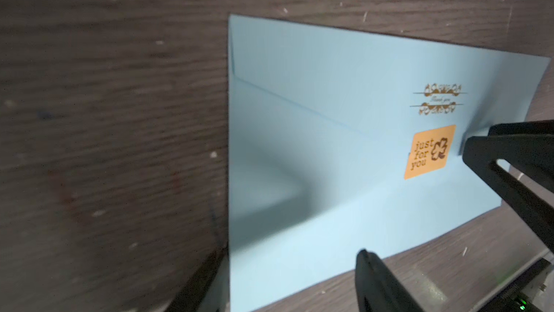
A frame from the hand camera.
> From where the fingers are now, what move reaches the light blue envelope? Give all three directions. [cm] Reply in plain English.
Shift 1.9 centimeters to the right, 5.7 centimeters up and 2.9 centimeters forward.
